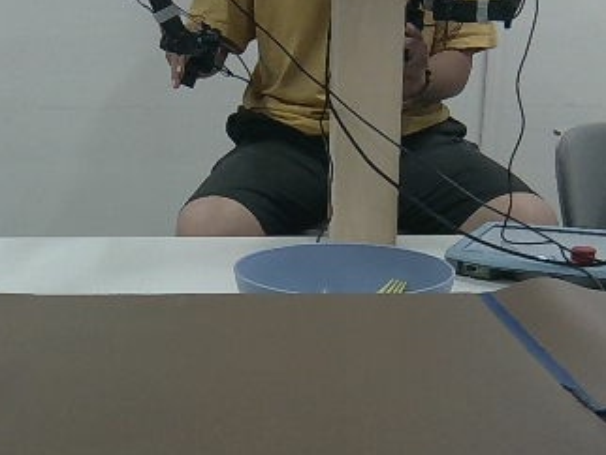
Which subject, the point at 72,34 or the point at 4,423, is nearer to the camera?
the point at 4,423

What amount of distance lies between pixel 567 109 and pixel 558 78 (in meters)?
0.098

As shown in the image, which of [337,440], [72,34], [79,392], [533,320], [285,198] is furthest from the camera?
[72,34]

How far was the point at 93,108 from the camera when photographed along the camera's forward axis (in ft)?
8.152

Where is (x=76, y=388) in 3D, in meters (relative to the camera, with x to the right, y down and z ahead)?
(-0.129, 0.092, 0.489)

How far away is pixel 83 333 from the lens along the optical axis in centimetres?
58.2

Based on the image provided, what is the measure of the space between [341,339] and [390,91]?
739 mm

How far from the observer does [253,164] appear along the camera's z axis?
1.541 meters

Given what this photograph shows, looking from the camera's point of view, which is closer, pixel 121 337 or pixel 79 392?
pixel 79 392

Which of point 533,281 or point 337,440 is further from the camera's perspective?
point 533,281

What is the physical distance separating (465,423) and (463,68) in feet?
4.489

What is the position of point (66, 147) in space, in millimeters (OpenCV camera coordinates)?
(-676, -229, 2501)

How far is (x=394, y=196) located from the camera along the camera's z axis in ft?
4.198

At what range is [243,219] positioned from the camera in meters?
1.405

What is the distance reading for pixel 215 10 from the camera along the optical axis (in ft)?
5.896

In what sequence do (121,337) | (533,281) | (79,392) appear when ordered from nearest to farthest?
1. (79,392)
2. (121,337)
3. (533,281)

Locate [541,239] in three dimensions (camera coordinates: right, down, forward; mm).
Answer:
(326, 18, 1225)

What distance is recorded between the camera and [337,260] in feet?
2.878

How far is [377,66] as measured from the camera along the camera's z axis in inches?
48.97

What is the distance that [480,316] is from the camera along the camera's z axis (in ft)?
2.074

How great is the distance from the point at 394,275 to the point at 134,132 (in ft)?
5.833

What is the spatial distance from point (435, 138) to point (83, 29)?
1210mm

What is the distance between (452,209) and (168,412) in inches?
43.35
